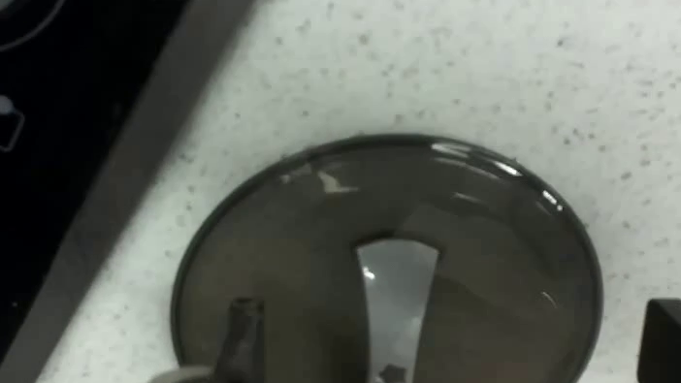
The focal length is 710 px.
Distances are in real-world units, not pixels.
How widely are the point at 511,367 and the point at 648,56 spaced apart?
0.09 m

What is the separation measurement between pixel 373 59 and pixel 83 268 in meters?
0.09

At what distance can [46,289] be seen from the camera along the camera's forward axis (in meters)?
0.17

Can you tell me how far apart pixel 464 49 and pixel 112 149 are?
0.08 metres

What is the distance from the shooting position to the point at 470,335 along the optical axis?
187 mm

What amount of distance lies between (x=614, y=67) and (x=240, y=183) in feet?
0.29

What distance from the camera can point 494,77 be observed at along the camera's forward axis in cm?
16.0

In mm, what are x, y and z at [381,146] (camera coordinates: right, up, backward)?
(9, 10, -164)

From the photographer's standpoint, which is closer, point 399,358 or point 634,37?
point 634,37

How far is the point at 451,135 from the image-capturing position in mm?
165

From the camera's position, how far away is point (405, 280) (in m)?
0.18

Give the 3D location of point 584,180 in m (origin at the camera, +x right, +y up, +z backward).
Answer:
(0.058, 0.002, -0.172)

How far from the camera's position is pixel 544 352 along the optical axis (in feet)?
0.63

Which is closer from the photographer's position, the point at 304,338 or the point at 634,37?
the point at 634,37

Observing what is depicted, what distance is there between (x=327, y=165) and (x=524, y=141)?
0.150 feet

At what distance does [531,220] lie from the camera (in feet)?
0.57

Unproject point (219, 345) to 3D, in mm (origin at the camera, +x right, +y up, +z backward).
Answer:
(-32, -41, -186)

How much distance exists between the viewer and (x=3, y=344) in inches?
7.13

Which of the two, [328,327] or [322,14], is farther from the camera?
[328,327]

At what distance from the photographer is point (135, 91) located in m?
0.15

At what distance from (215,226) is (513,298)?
7.8 centimetres
